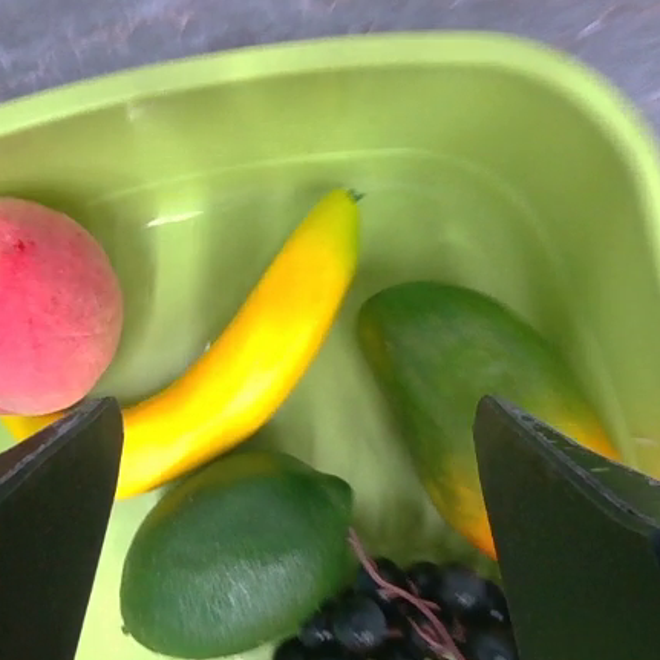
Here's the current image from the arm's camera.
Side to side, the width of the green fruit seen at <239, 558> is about 7.5 cm.
